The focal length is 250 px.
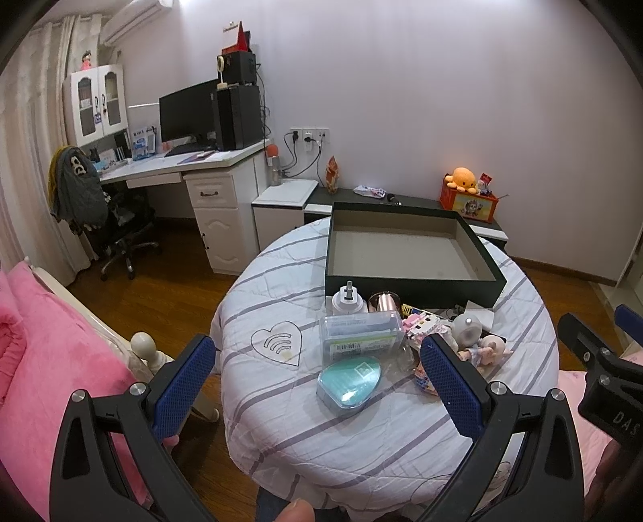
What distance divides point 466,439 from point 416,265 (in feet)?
0.99

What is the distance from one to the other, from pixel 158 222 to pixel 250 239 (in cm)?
141.8

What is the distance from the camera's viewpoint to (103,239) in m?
1.29

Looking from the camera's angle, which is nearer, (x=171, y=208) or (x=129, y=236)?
(x=129, y=236)

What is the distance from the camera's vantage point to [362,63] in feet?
3.41

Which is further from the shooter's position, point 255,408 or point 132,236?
point 132,236

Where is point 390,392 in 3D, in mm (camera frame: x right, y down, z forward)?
(81, 141, 237)

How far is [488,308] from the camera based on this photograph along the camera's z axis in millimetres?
325

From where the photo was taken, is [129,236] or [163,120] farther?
[129,236]

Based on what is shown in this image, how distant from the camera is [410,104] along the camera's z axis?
1128 millimetres

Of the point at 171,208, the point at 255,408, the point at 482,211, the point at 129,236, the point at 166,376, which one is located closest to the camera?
the point at 166,376

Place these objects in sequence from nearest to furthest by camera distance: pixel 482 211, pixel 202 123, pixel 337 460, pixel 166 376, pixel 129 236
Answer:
pixel 166 376 < pixel 337 460 < pixel 482 211 < pixel 202 123 < pixel 129 236

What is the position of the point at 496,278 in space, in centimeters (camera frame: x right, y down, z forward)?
(28.8, 2.2, 31.9)

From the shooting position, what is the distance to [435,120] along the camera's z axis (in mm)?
1146

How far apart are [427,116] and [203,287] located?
1.69 metres

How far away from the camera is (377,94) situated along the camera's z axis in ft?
3.74

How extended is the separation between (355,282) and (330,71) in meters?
1.38

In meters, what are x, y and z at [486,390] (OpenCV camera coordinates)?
(0.059, 0.043, 0.062)

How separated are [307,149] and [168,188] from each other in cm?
132.7

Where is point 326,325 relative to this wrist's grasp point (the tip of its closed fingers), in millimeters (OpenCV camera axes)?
(11, 28, 116)

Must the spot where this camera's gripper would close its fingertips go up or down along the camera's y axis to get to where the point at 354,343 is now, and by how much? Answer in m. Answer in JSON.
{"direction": "down", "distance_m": 0.047}

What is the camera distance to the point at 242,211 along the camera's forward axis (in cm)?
124.5

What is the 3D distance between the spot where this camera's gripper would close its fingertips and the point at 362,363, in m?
0.14

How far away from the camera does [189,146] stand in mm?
1399

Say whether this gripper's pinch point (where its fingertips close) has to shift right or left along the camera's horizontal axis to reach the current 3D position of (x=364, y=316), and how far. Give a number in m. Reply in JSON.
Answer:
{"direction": "right", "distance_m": 0.051}

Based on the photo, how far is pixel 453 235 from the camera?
0.49 meters

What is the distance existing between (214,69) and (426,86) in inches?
53.44
